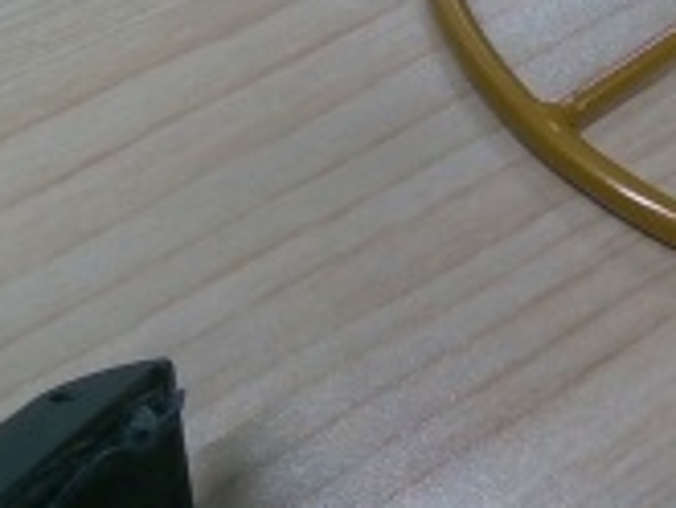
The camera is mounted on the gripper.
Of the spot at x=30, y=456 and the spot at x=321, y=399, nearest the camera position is the spot at x=30, y=456.
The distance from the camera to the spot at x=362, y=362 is 12 centimeters.
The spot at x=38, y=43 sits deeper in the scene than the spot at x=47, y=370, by 3 centimeters.
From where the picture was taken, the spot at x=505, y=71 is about 13 centimeters away.
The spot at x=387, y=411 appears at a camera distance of 12 centimeters.
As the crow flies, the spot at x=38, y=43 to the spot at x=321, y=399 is 8 centimeters.
